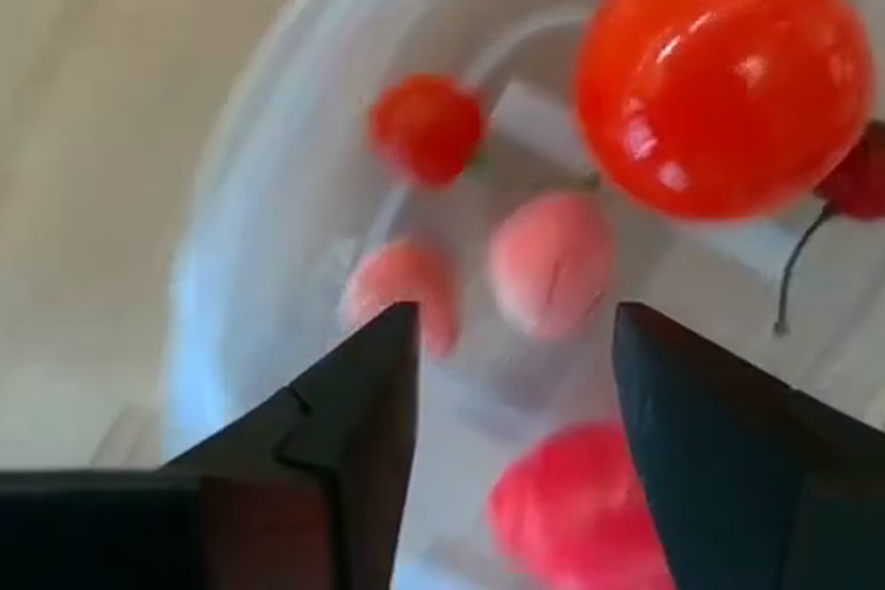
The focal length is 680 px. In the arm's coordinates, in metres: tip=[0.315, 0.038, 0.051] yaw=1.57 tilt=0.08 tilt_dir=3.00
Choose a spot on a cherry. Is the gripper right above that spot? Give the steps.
Cherry: pixel (873, 170)
Going straight down, the gripper lands at: (515, 272)
Gap right in the image: about 0.076 m
Gap up in the image: about 0.019 m
Image right, in the arm's axes = (cos(yaw), sin(yaw)) = (cos(1.57), sin(1.57)) = (0.001, 1.000)
Image up, in the arm's axes = (-sin(yaw), cos(yaw)) = (-1.000, 0.001)
Move = gap right * image right + gap up * image up = 0.076 * (0.001, 1.000) + 0.019 * (-1.000, 0.001) = (-0.019, 0.076) m
Goal = tip + move = (0.315, 0.038) + (-0.019, 0.076) = (0.296, 0.114) m
Length of the move = sqrt((-0.019)^2 + 0.076^2) = 0.078 m
Lined up (within 0.02 m)? 0.078 >= 0.02, so no
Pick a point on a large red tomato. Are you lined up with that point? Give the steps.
Large red tomato: pixel (727, 84)
Going straight down, the gripper lands at: (515, 272)
Gap right in the image: about 0.035 m
Gap up in the image: about 0.039 m
Image right, in the arm's axes = (cos(yaw), sin(yaw)) = (cos(1.57), sin(1.57)) = (0.001, 1.000)
Image up, in the arm's axes = (-sin(yaw), cos(yaw)) = (-1.000, 0.001)
Move = gap right * image right + gap up * image up = 0.035 * (0.001, 1.000) + 0.039 * (-1.000, 0.001) = (-0.039, 0.035) m
Goal = tip + move = (0.315, 0.038) + (-0.039, 0.035) = (0.276, 0.073) m
Length of the move = sqrt((-0.039)^2 + 0.035^2) = 0.052 m
Lined up (within 0.02 m)? 0.052 >= 0.02, so no
